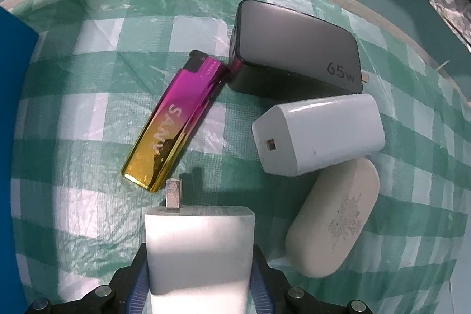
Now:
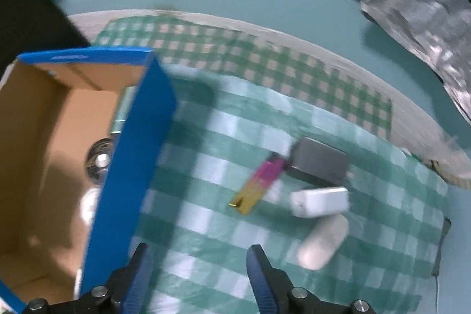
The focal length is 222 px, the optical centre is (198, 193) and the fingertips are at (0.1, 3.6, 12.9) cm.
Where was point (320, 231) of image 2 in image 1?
[329, 199]
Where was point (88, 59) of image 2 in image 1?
out of view
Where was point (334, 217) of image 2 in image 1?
[353, 166]
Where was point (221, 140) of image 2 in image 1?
[97, 62]
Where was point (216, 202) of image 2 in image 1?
[101, 174]
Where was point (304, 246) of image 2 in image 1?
[301, 232]
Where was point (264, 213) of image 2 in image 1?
[199, 177]
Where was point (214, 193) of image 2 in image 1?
[95, 158]
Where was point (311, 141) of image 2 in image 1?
[265, 7]
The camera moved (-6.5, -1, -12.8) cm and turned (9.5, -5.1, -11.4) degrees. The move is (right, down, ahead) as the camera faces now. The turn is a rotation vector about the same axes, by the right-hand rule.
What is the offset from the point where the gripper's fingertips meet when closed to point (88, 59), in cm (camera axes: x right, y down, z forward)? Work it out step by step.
In image 1: out of view, so can't triangulate
Depth by eye ≈ 18.3 cm
Right of the camera ≈ -11.7 cm
Down from the camera ≈ -14.3 cm
From the fingertips = (right, down, depth) − fingertips = (-11.7, -14.3, 18.3) − (0.1, 3.6, 12.9) = (-11.8, -17.9, 5.4) cm
Would the fingertips close on that exact spot? no
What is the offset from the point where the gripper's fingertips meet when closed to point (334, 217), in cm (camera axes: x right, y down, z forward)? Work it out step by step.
In image 1: (353, 166)
Lens distortion: too large to triangulate
Depth by eye ≈ 21.4 cm
Right of the camera ≈ 15.2 cm
Down from the camera ≈ 2.6 cm
From the fingertips = (right, down, depth) − fingertips = (15.2, 2.6, 21.4) − (0.1, 3.6, 12.9) = (15.1, -1.0, 8.5) cm
Would the fingertips close on that exact spot? no
